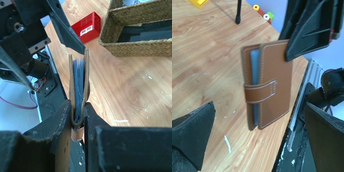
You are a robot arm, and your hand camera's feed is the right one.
**Is the small brown leather-look card holder at (269, 86) still farther away than 6 centimetres along the line the tool tip is pointing? Answer in JSON.**
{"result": false}

**If I wanted my jaws lined up with the small brown leather-look card holder at (269, 86), how far would I slide sideways, in cm? Answer in JSON. Count right as positive.**
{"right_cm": 1.1}

